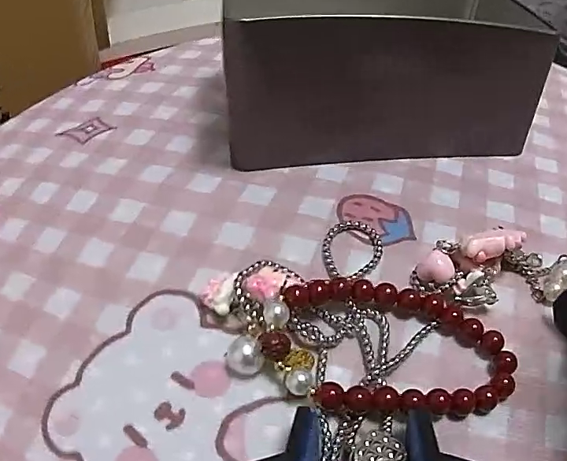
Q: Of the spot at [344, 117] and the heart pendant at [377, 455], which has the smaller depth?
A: The heart pendant at [377, 455], it seems.
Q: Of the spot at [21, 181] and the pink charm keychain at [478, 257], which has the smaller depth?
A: The pink charm keychain at [478, 257], it seems.
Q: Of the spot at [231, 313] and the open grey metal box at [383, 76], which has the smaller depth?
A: The spot at [231, 313], it seems.
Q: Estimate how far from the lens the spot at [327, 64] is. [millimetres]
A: Around 178 mm.
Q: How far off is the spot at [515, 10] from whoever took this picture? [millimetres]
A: Maybe 209 mm.
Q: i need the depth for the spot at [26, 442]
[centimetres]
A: Approximately 12.0 cm.
